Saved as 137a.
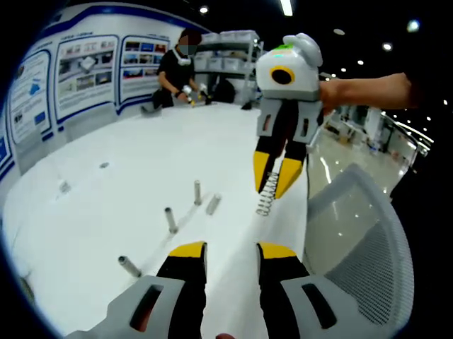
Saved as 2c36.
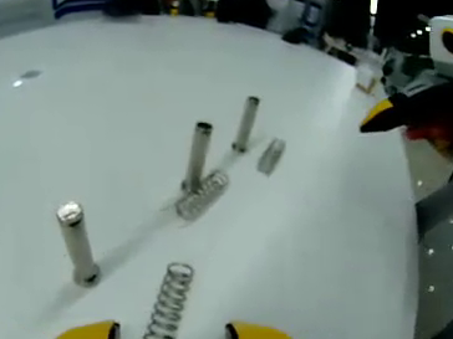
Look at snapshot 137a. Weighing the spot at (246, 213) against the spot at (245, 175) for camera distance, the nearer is the spot at (246, 213).
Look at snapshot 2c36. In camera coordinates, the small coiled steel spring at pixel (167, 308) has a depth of 12.7cm.
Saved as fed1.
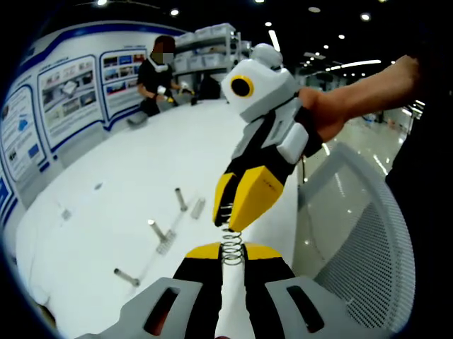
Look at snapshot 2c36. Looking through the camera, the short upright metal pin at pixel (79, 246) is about 10.0cm away.
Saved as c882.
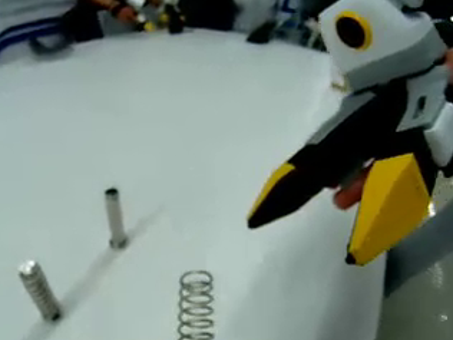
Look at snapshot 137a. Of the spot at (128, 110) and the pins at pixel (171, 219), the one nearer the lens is the pins at pixel (171, 219).
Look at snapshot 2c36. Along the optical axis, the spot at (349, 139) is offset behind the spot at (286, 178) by 13.9cm.
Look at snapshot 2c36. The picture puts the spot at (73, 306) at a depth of 11.0cm.
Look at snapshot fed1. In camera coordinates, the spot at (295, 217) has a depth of 28.0cm.
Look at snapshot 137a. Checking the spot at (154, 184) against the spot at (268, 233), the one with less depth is the spot at (268, 233).
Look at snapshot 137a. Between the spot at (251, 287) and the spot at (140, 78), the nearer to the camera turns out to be the spot at (251, 287).
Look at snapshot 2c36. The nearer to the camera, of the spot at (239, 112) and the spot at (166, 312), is the spot at (166, 312).
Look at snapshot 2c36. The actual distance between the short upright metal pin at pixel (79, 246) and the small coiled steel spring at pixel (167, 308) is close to 6.1cm.
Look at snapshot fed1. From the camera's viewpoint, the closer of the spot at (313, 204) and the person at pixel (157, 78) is the spot at (313, 204).
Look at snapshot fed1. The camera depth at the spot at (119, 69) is 138.7cm.
